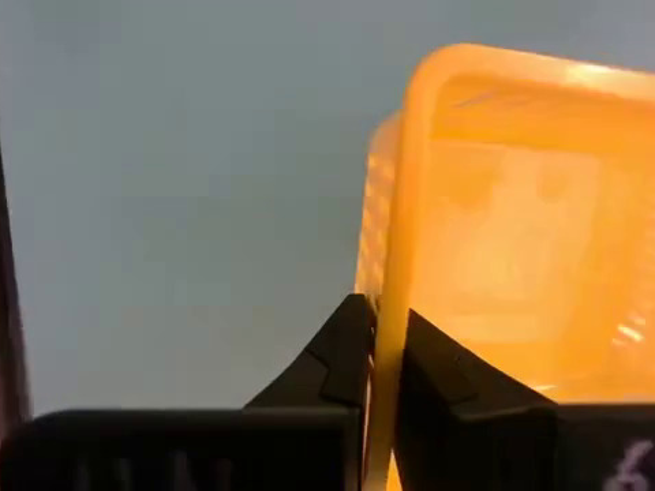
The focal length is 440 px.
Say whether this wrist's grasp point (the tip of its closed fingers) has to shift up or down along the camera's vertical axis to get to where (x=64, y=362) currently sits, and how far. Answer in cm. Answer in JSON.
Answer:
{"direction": "down", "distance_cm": 3.7}

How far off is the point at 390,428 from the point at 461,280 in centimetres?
9.8

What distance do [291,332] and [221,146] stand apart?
9.1 cm

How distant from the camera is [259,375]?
0.211m

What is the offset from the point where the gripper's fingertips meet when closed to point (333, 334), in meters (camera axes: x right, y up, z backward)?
(-0.012, 0.002, 0.027)

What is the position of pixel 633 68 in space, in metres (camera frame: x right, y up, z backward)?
(0.144, 0.083, -0.203)

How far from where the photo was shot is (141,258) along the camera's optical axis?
206 mm

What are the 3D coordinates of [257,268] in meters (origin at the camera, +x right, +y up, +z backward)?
(-0.032, -0.010, -0.207)

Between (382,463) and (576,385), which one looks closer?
(382,463)

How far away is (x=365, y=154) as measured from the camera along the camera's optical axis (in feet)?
0.670

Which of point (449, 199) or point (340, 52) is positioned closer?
point (449, 199)

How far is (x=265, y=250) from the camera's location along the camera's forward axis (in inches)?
8.14

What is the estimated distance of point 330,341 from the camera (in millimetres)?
80

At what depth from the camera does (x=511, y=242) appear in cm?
17.0

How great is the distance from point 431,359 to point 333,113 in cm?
15.2

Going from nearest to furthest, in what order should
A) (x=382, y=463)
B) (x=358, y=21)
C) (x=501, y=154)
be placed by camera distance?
(x=382, y=463) < (x=501, y=154) < (x=358, y=21)

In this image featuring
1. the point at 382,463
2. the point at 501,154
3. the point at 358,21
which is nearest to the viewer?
the point at 382,463

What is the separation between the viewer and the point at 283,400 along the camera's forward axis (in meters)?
0.060

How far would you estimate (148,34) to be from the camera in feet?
0.653

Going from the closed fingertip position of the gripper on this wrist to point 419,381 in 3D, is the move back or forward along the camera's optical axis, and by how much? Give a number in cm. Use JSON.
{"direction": "back", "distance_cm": 3.7}

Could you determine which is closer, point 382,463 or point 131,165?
point 382,463

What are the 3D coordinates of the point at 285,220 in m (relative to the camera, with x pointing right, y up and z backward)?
(-0.019, 0.012, -0.206)

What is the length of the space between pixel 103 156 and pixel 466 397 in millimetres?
196

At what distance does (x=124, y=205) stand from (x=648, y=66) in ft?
0.828

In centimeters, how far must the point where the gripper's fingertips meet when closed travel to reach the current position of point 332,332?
2.8

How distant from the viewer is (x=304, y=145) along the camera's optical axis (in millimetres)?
204

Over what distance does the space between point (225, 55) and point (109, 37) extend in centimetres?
5.2
